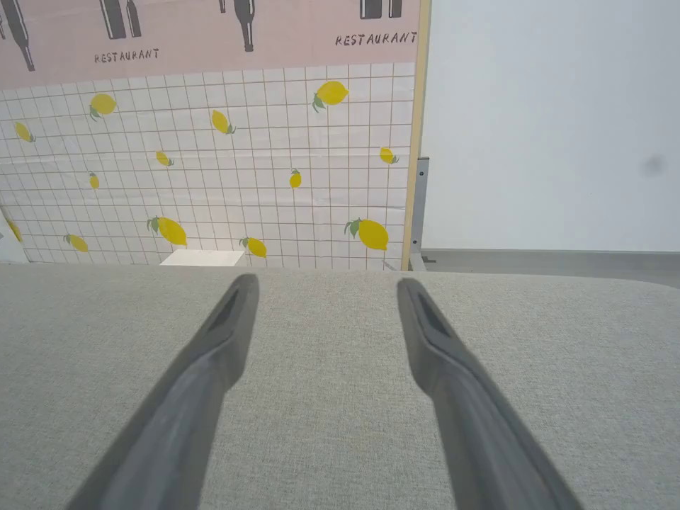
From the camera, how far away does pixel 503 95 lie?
2.819ft

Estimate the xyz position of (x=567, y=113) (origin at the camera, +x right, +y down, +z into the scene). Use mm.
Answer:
(547, -341, 867)

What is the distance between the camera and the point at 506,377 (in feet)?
0.906

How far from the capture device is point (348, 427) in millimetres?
233

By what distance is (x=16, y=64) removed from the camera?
74.3cm

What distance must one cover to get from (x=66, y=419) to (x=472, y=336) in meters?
0.328

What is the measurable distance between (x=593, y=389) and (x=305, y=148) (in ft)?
2.229

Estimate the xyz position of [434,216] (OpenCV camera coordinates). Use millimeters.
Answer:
(266, -108, 1010)

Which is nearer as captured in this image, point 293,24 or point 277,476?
point 277,476

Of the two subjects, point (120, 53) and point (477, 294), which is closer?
point (477, 294)

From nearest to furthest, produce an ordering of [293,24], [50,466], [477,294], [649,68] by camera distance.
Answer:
1. [50,466]
2. [477,294]
3. [293,24]
4. [649,68]

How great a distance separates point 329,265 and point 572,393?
69.1cm

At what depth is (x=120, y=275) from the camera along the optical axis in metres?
0.423

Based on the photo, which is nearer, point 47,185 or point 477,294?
point 477,294

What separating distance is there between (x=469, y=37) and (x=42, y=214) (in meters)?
1.229

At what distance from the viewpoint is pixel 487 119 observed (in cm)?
88.6

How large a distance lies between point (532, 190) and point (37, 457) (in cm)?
107.5

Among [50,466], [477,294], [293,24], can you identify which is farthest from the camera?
[293,24]

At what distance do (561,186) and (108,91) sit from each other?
1153mm

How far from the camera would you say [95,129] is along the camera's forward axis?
806 millimetres

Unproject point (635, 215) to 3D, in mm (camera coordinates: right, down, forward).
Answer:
(786, -105, 963)

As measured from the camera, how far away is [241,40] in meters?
0.699

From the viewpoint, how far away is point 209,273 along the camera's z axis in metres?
0.429
